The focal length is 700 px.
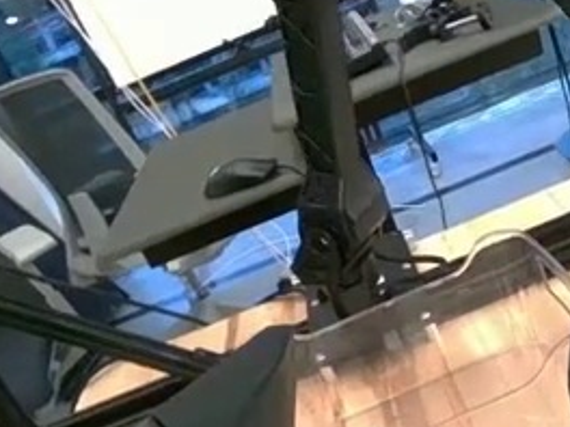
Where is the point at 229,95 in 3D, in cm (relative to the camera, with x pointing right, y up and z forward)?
(-23.4, 53.1, 325.2)

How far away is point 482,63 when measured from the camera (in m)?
0.991

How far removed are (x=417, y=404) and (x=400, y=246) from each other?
21.0 centimetres

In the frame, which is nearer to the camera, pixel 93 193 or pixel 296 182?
pixel 296 182

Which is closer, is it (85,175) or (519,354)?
(519,354)

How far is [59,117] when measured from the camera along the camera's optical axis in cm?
214.0

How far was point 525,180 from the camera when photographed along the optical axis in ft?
8.926

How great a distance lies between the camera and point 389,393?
0.594 m

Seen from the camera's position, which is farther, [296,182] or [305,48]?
[296,182]

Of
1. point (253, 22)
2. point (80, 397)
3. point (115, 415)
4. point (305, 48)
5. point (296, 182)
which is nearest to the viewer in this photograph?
point (305, 48)

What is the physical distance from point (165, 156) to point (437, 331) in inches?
37.87

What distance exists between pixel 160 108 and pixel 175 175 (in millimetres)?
2023

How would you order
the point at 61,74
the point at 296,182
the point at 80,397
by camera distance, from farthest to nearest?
the point at 61,74
the point at 296,182
the point at 80,397

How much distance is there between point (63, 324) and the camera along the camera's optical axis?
26.04 inches

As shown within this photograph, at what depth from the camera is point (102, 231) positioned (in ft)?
7.652

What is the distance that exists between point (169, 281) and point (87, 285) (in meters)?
0.535

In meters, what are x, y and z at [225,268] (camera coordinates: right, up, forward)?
(-0.239, -0.235, 3.038)

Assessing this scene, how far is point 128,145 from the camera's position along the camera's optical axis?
211.9 centimetres

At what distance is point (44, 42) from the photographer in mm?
3520

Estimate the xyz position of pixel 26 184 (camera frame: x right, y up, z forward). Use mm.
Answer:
(-1207, 136, 3536)

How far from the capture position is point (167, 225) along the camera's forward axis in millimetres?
1090

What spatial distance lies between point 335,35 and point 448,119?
3143mm

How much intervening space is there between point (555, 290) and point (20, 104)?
186.1 centimetres
